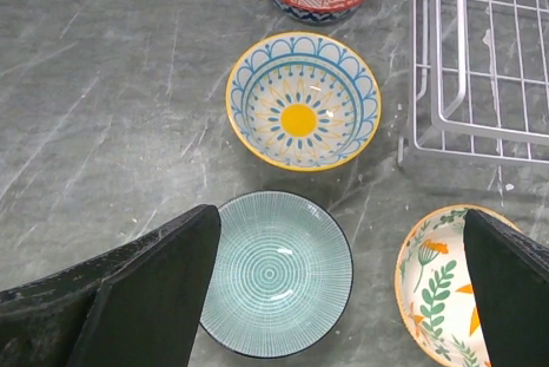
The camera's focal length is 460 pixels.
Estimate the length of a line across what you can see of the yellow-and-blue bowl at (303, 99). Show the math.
Real size ≈ 12.4 cm
Edge pixels: (225, 102), (381, 102)
Size in pixels = 381 - 225 = 156 px
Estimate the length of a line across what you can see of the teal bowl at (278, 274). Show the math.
Real size ≈ 11.1 cm
Edge pixels: (267, 357), (294, 193)
Size in pixels = sqrt((294 - 267)^2 + (357 - 193)^2) = 166 px
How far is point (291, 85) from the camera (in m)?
0.41
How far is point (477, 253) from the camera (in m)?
0.13
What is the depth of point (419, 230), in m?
0.35
